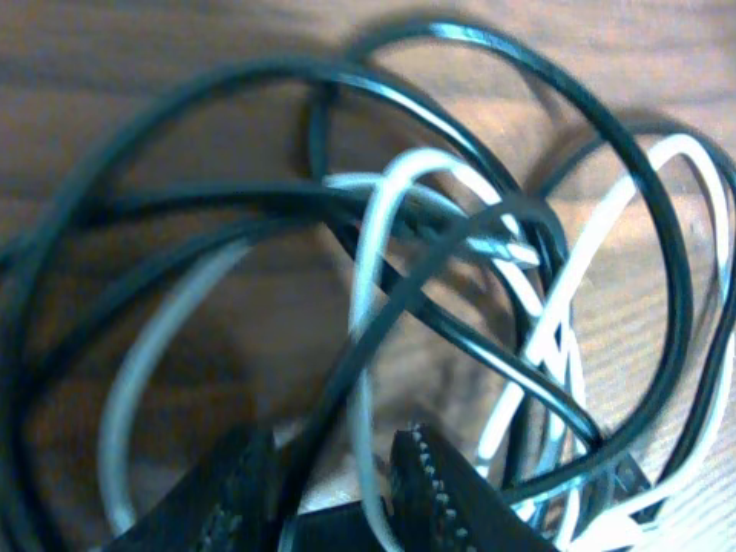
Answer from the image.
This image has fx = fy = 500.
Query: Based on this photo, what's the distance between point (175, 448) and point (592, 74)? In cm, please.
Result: 13.9
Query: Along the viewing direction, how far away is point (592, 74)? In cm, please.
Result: 14.0
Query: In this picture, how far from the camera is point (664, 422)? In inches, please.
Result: 6.7
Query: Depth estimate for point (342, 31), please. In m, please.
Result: 0.101
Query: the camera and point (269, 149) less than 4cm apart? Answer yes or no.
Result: no
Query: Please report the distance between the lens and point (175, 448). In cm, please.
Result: 8.9
